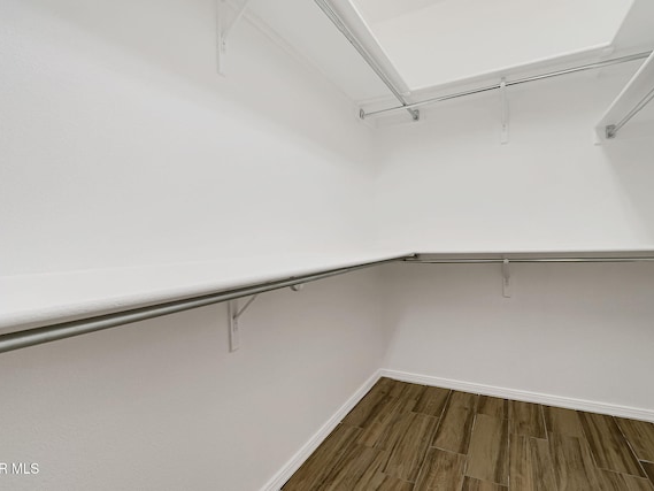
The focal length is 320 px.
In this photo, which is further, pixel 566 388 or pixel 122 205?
pixel 566 388

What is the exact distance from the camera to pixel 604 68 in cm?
166

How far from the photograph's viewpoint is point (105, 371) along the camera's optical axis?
0.74m

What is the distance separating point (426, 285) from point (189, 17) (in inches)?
75.0

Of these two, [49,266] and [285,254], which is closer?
[49,266]

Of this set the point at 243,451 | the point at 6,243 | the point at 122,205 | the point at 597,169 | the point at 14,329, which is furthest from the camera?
the point at 597,169

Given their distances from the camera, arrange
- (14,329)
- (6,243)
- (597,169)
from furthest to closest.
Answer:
1. (597,169)
2. (6,243)
3. (14,329)

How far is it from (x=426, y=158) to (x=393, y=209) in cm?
41

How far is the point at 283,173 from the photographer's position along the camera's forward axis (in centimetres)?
137

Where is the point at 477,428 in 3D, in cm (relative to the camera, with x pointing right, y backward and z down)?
(79, -165, 96)

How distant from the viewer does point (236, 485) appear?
1.10 meters

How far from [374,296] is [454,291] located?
0.53 metres

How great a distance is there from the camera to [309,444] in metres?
1.48

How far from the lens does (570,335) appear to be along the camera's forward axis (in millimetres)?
1818

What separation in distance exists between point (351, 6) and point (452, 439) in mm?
1935

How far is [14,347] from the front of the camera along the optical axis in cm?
41

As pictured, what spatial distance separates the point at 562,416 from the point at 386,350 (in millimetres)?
1039

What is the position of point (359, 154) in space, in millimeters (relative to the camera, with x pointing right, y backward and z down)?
(214, -2104, -604)

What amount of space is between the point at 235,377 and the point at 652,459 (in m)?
1.85

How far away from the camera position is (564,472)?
1.34 metres

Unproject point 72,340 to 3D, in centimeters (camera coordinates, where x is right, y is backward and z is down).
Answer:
(-55, -69, 21)

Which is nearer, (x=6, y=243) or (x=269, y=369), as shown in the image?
(x=6, y=243)

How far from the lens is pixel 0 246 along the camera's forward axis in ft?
1.94
